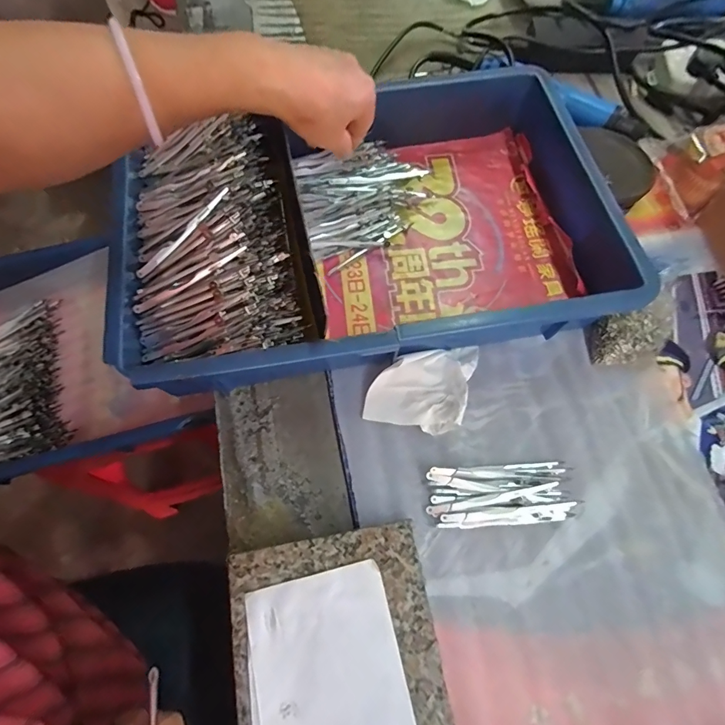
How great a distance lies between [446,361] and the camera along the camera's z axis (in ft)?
1.186

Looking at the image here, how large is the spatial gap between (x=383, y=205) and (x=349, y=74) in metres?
0.125

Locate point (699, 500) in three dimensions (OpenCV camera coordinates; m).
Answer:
(0.276, 0.113, 0.329)

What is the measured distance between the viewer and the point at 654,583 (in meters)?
0.304

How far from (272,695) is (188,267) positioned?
0.307m

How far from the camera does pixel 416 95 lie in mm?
416

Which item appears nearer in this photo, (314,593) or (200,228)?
(314,593)

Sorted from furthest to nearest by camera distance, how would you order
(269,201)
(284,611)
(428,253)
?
(428,253) → (269,201) → (284,611)

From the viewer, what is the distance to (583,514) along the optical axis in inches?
12.93

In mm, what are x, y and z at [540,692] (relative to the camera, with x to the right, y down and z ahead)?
(126, 233, 284)

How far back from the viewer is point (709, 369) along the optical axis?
37.6 centimetres

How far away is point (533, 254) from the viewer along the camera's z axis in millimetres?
417

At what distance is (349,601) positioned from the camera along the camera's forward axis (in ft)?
0.899

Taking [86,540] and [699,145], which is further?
[86,540]

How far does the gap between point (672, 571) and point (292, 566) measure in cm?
28.7

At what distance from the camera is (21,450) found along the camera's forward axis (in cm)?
47.2

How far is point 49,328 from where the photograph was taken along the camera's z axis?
0.551m

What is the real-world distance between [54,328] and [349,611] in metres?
0.546

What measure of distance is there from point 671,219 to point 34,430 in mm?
769

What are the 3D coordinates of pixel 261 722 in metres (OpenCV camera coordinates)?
(-0.062, 0.223, 0.249)

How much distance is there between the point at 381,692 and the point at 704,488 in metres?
0.303

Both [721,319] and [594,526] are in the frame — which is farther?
[721,319]

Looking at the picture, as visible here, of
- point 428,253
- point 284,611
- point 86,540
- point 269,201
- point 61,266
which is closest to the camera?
point 284,611
